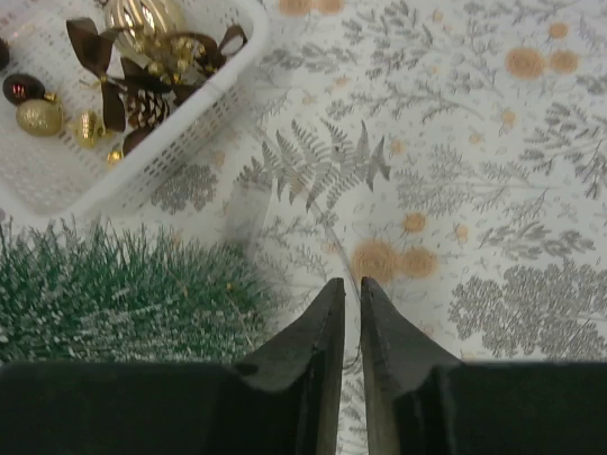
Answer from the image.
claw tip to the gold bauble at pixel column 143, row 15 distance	40.2 centimeters
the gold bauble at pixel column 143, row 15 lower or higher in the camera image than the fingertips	higher
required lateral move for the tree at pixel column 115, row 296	left
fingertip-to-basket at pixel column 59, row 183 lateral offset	left by 31.0 centimeters
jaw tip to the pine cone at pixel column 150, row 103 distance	36.7 centimeters
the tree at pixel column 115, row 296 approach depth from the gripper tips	3.8 centimeters
